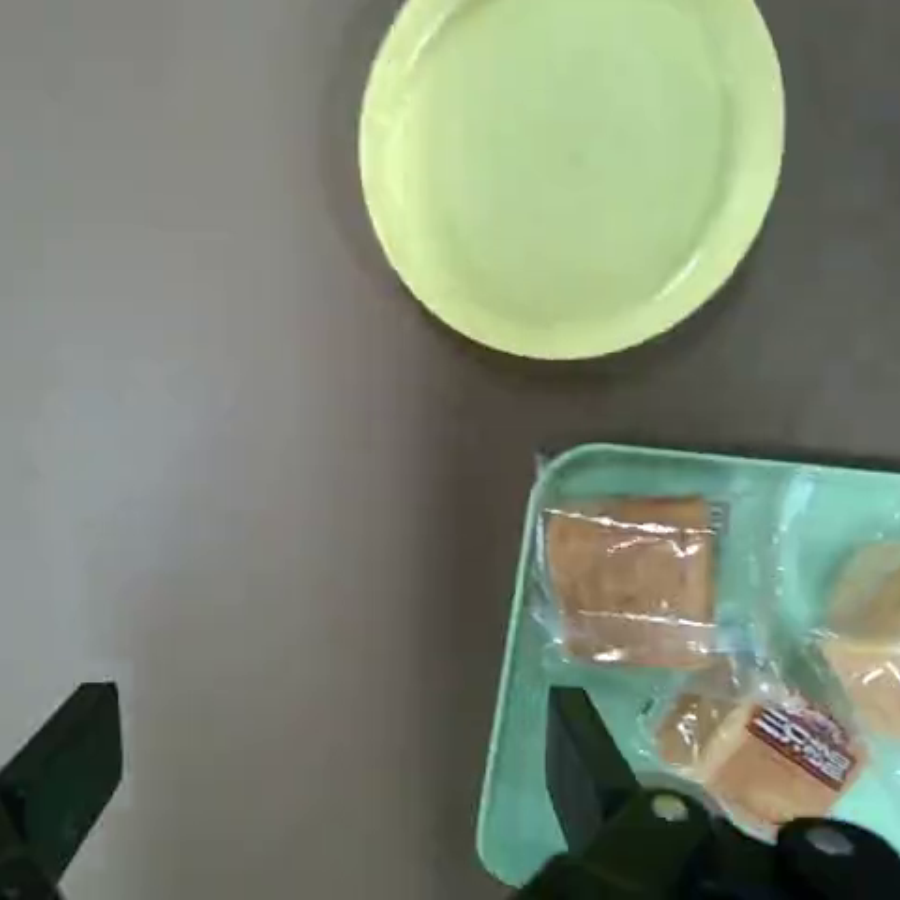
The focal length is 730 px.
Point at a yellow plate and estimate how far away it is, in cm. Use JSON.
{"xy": [572, 171], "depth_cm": 33.5}
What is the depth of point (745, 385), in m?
0.360
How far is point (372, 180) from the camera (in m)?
0.326
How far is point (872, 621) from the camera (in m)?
0.345
